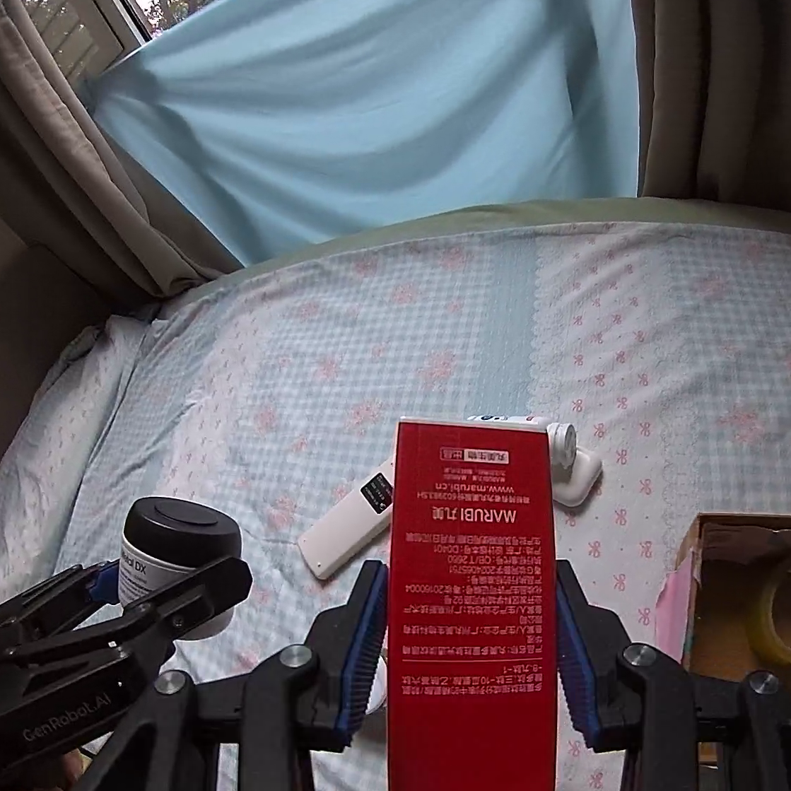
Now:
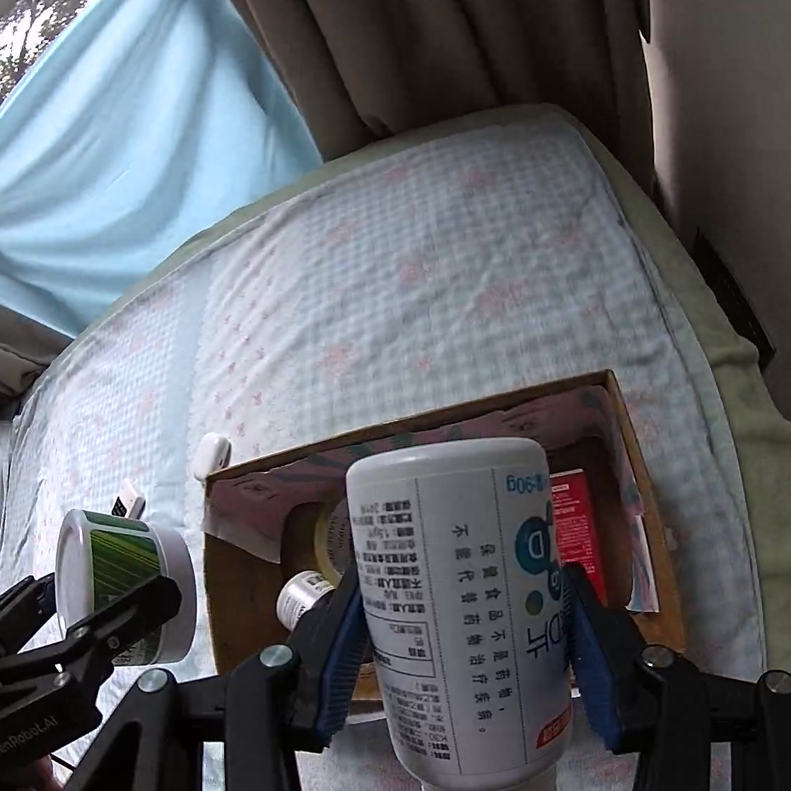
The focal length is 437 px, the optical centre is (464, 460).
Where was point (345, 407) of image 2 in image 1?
[755, 476]
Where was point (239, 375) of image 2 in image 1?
[613, 392]
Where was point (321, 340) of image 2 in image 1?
[721, 395]
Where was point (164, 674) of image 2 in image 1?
on the gripper
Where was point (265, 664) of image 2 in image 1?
on the gripper
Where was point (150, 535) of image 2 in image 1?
moved
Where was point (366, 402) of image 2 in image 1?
[775, 478]
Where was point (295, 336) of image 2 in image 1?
[689, 378]
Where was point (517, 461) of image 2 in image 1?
moved
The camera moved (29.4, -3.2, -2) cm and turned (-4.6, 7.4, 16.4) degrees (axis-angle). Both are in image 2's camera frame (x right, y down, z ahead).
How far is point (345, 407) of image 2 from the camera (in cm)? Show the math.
In image 1: (755, 476)
Lens distortion: too large to triangulate
Depth ≈ 35.3 cm
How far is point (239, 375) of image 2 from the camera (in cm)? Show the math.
In image 1: (613, 392)
Lens distortion: too large to triangulate
Depth ≈ 40.5 cm
